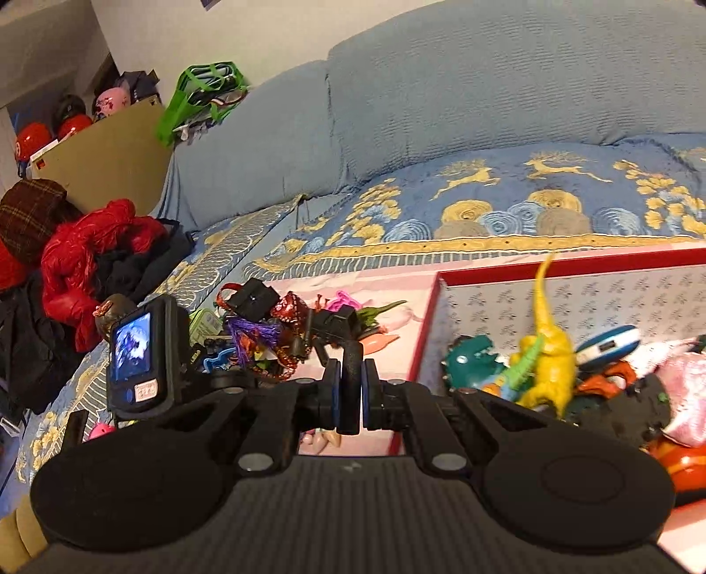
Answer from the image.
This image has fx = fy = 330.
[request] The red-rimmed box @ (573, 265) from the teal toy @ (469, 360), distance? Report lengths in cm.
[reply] I'd say 10.6 centimeters.
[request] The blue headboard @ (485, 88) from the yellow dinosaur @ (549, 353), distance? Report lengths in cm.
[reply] I'd say 81.3 centimeters.
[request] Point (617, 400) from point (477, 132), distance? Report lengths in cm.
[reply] I'd say 81.5 centimeters.
